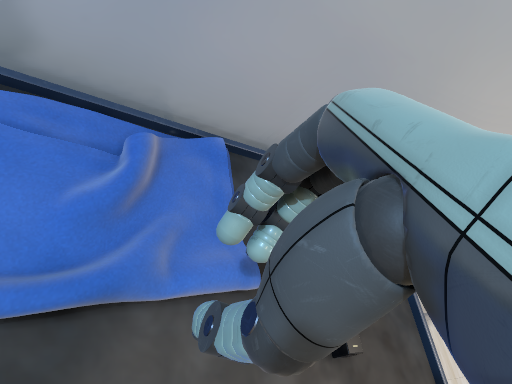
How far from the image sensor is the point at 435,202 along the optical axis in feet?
0.252

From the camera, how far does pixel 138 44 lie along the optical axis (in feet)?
1.103

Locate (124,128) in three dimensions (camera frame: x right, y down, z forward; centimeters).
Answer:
(-11.8, -5.7, 33.6)

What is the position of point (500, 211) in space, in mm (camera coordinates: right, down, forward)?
(44, 3, 67)

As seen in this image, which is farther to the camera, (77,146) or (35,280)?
(77,146)

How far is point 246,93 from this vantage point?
408mm

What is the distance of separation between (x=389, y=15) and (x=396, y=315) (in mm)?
331

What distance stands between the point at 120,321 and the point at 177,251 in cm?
6.7

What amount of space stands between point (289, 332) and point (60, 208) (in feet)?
0.699

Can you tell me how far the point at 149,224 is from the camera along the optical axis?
298 millimetres

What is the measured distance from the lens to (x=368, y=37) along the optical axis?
365 mm

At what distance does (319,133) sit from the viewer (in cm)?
14.0

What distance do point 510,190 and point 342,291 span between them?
4.4cm

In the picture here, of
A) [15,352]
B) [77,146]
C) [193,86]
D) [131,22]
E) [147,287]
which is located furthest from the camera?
[193,86]

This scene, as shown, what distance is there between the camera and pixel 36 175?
26.6 cm

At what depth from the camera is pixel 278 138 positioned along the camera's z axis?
486 mm

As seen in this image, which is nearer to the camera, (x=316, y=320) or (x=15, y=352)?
(x=316, y=320)

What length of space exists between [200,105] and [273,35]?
0.114 m

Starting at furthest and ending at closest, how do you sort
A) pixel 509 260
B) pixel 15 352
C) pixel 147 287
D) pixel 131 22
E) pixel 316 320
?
pixel 131 22
pixel 147 287
pixel 15 352
pixel 316 320
pixel 509 260

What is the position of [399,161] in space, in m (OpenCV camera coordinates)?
(0.035, -0.008, 0.092)

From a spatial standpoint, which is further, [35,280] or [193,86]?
[193,86]

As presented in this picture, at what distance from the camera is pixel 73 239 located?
0.258 m

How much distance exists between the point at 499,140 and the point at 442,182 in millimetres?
14
